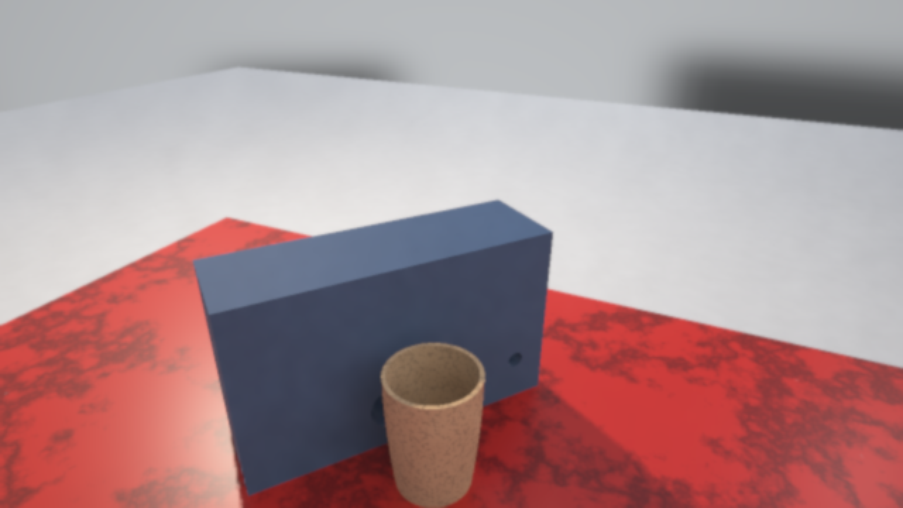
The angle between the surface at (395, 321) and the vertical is 0°.
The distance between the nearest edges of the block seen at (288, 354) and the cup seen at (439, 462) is 9 millimeters.
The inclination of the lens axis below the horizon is 27°.
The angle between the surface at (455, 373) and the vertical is 2°.
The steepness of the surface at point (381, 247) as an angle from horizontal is 0°.
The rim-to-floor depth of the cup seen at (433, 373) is 71 millimeters.
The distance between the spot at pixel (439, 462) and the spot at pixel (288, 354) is 102 millimeters.
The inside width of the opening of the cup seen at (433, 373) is 53 millimeters.
